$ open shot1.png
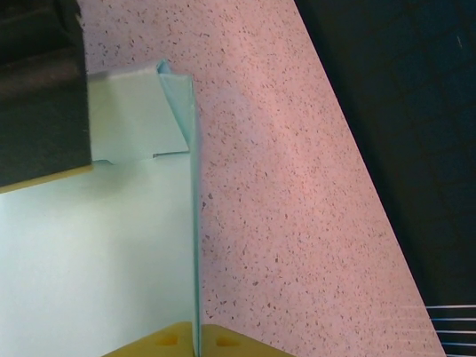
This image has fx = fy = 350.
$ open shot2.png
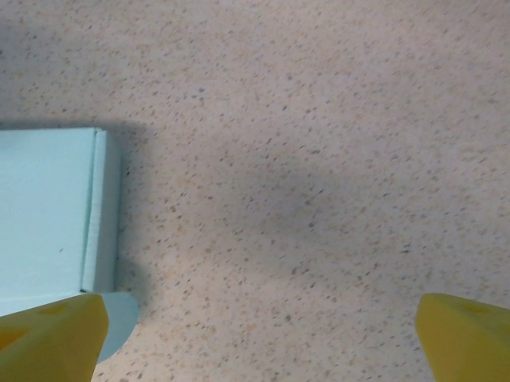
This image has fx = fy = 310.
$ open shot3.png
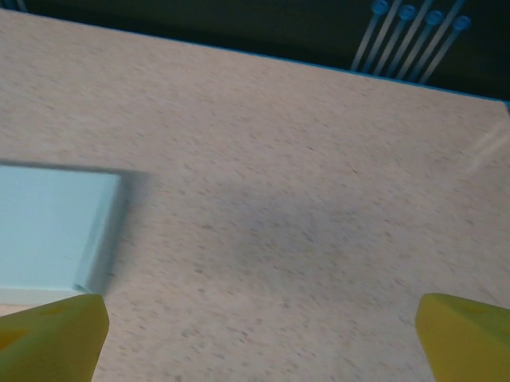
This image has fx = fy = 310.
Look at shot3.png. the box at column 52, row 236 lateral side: Left
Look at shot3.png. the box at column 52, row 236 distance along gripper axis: 13 cm
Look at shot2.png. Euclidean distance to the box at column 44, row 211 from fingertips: 16 cm
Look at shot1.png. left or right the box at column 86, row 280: Left
